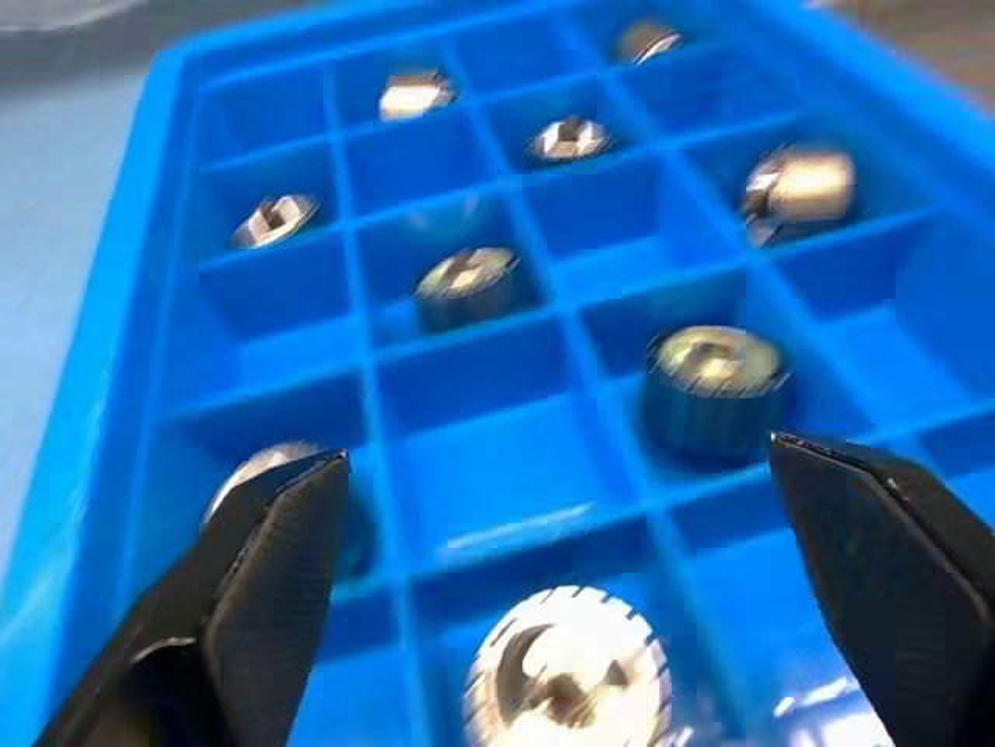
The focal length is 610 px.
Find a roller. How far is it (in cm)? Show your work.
Location: (568, 676)
Edge pixels: (471, 666), (667, 666)
Size in the image = 667 - 471 = 196 px
Real size ≈ 3.7 cm
Depth = focal length · real size / size in the image = 610 · 3.7 / 196 = 11.5 cm
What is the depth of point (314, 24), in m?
0.237
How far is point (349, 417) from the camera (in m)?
0.163
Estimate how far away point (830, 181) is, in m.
0.176
